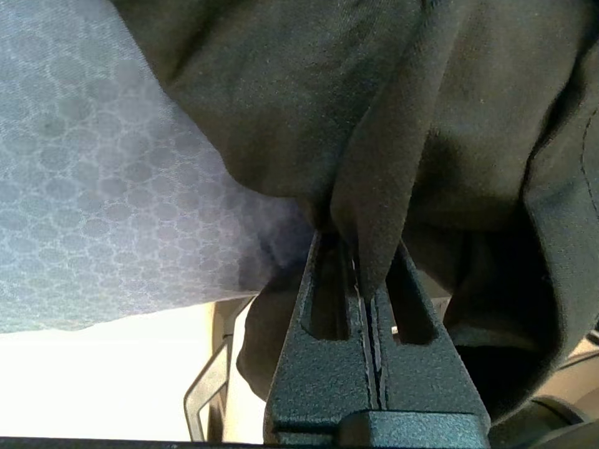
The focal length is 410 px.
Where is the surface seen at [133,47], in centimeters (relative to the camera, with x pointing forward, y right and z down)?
(9.0, -3.6, -3.9)

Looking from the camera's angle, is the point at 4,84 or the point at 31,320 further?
the point at 31,320

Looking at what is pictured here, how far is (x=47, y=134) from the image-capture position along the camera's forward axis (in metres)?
0.098

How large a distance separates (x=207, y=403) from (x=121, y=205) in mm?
469

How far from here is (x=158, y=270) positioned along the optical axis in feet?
0.447

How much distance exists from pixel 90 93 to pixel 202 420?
515mm

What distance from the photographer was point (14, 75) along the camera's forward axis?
0.289ft

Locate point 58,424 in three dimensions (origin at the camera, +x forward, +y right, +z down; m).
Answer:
(0.647, -0.378, 0.315)

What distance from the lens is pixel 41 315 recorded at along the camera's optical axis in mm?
146

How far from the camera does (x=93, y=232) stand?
0.387 feet

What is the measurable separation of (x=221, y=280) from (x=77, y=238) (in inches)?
1.92

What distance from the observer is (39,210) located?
0.109 meters

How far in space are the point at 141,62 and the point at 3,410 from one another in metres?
0.744

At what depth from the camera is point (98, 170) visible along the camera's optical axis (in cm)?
10.7

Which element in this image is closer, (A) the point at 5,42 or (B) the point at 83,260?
(A) the point at 5,42

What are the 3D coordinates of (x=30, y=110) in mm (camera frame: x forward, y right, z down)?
(93, -60, -25)

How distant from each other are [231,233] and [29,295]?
67 millimetres

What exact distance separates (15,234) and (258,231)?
6.6cm

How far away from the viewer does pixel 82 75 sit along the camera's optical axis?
9.1 cm

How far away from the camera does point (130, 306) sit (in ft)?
0.507

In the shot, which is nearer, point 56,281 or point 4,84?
point 4,84
